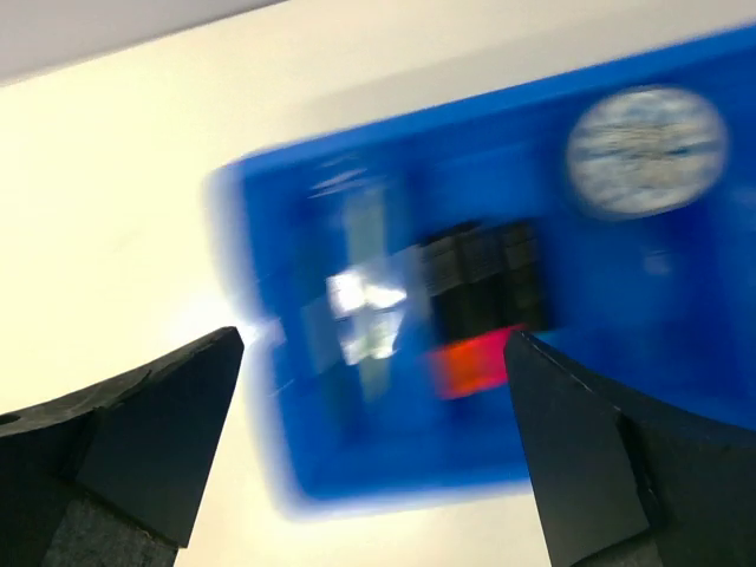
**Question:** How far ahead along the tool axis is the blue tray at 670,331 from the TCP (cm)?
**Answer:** 7.9

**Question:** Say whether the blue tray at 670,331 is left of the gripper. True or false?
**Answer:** False.

